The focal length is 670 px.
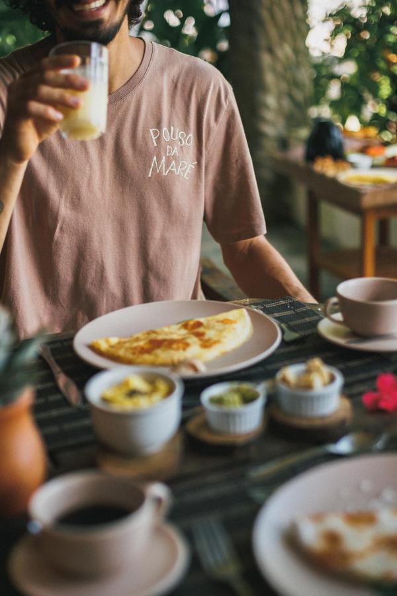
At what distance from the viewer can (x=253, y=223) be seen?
1.78 meters

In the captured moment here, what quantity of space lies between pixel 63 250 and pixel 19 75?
0.46m

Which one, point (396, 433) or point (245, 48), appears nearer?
point (396, 433)

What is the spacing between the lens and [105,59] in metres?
1.21

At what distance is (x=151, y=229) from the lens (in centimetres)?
176

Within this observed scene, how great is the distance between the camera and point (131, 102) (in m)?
1.71

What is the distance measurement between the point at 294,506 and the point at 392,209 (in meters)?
2.46

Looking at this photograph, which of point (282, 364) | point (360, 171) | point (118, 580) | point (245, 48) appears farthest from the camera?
point (245, 48)

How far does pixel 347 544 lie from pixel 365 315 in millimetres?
556

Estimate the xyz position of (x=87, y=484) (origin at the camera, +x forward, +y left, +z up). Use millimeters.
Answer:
(707, 118, -198)

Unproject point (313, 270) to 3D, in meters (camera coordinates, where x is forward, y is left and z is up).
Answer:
(3.88, -0.67, 0.16)

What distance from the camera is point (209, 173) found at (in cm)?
183

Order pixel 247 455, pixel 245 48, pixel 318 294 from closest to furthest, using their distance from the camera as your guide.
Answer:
pixel 247 455, pixel 318 294, pixel 245 48

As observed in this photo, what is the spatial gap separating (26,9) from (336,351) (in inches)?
55.9

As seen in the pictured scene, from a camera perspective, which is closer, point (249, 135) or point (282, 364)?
point (282, 364)

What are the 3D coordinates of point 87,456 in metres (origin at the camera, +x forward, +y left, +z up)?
(0.88, 0.15, -0.21)

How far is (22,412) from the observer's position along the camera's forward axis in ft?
2.47

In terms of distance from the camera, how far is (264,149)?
5.25 m

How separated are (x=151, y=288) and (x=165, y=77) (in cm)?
56

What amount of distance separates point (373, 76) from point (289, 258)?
1.37m

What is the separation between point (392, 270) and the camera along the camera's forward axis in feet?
11.4

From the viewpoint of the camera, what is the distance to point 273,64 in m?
5.03

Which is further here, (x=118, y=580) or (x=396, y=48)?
(x=396, y=48)
